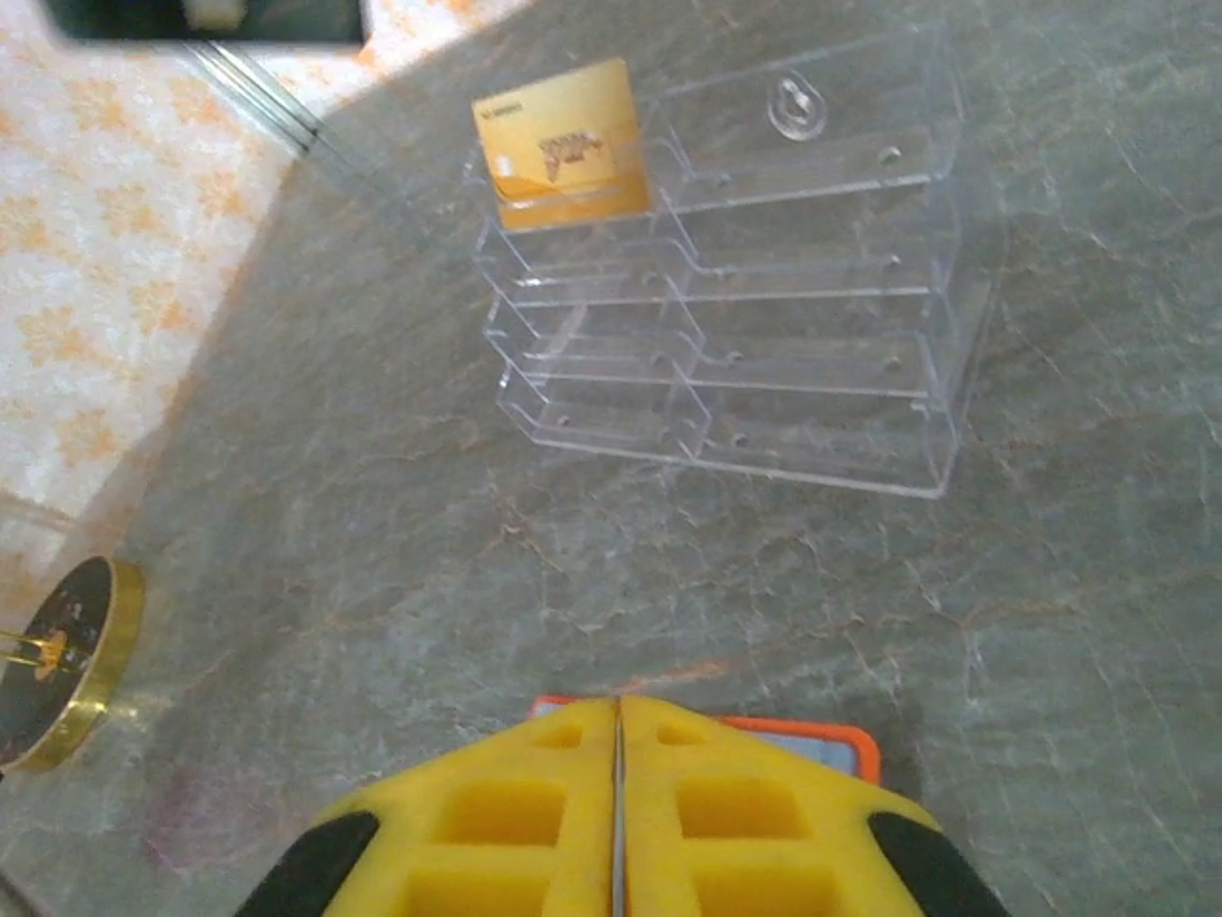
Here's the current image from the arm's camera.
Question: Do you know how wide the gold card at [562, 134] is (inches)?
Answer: Looks like 2.2 inches.

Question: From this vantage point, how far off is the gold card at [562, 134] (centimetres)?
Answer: Depth: 29.7 centimetres.

